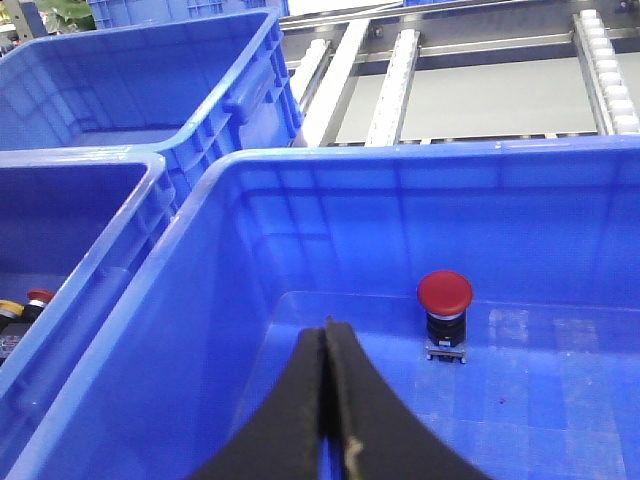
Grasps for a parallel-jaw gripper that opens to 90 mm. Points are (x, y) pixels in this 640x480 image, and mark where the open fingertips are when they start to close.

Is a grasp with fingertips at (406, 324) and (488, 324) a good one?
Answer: Yes

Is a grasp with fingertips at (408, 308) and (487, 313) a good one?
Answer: Yes

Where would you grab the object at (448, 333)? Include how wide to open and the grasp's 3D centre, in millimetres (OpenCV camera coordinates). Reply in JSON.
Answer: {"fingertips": [[405, 314], [488, 314]], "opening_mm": 61, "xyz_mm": [98, 65, 375]}

